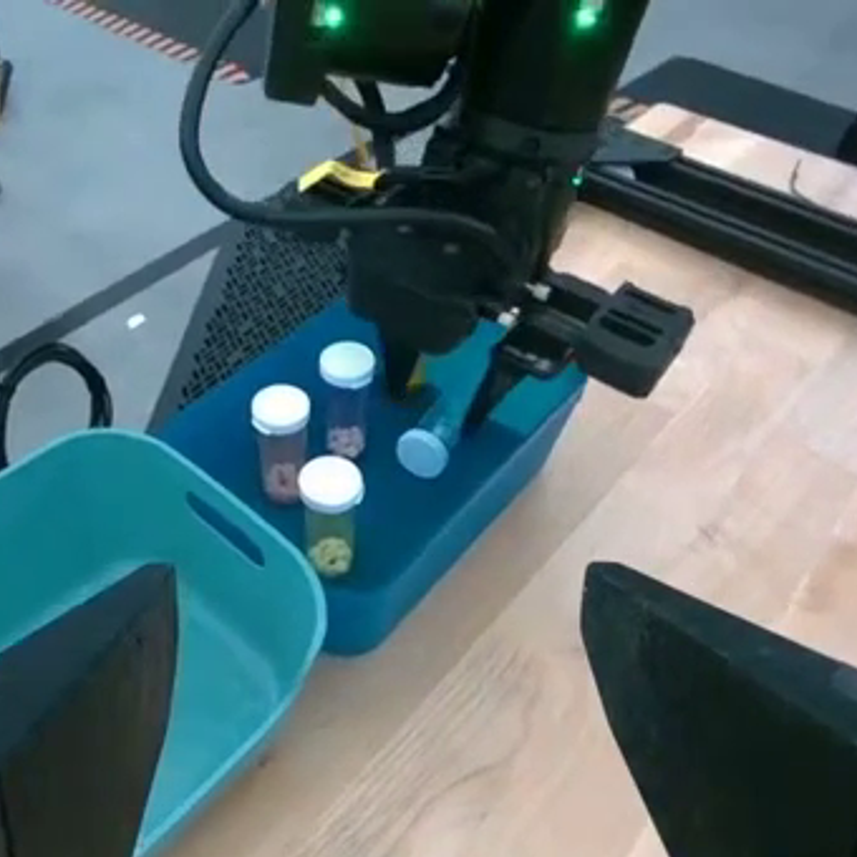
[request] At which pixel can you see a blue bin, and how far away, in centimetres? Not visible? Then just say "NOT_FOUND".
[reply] 510,480, 38 cm
